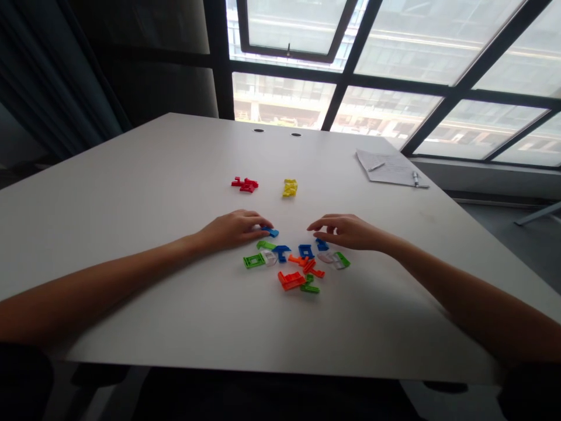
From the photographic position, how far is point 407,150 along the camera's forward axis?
5.615 feet

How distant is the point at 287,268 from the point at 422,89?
184.1cm

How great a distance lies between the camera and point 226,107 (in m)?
1.39

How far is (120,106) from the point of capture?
1335 millimetres

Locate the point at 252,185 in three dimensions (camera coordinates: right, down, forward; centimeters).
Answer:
(-8.0, -9.4, 51.8)

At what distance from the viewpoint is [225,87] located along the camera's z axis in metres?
1.30

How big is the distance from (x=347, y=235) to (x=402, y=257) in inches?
3.60

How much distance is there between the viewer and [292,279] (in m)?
0.31

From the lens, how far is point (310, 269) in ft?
1.12

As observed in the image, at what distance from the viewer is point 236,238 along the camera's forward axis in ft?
1.12

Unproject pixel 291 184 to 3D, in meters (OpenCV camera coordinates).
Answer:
(0.032, -0.104, 0.543)

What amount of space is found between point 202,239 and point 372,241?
0.29 metres

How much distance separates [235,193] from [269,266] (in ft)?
0.95

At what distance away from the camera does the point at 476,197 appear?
1951 mm

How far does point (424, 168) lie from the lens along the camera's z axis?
1.63m

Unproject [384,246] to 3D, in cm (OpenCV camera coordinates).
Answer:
(17.1, 7.8, 30.5)

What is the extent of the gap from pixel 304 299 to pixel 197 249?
0.21 metres
